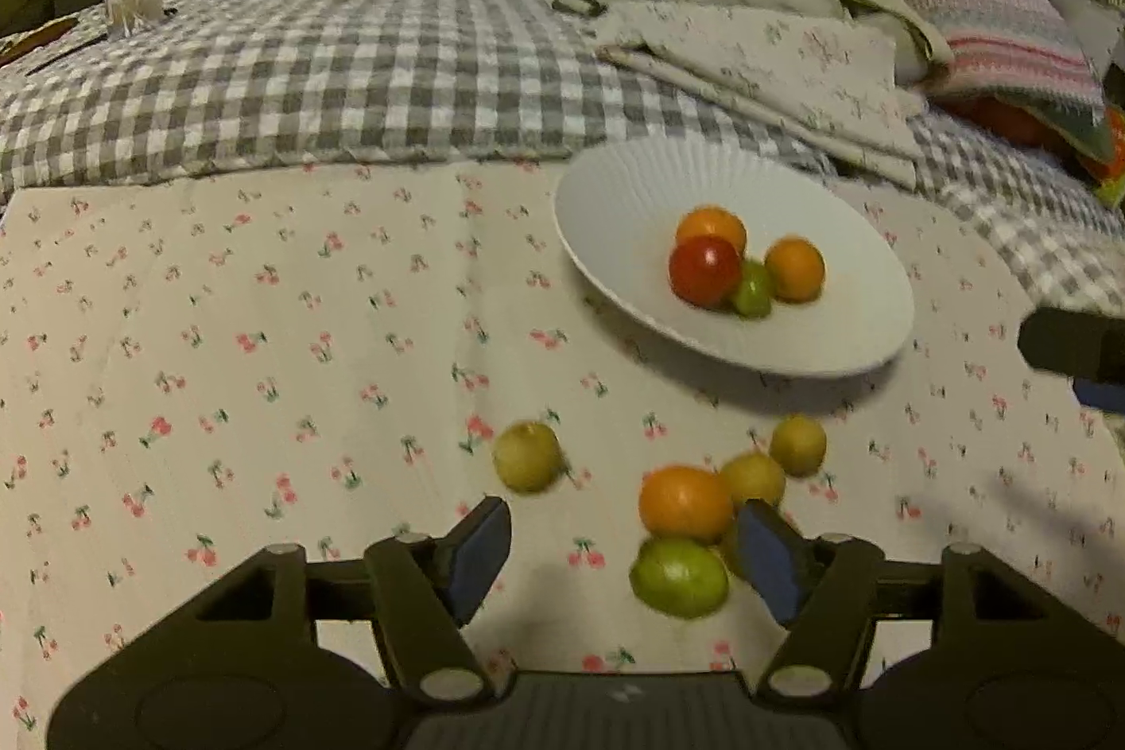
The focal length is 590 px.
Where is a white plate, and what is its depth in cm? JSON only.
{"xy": [622, 200], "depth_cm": 34.6}
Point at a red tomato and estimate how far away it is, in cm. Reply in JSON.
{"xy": [705, 268], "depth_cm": 29.7}
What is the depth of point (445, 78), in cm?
37.4
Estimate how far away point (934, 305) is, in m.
0.379
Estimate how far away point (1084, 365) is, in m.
0.116
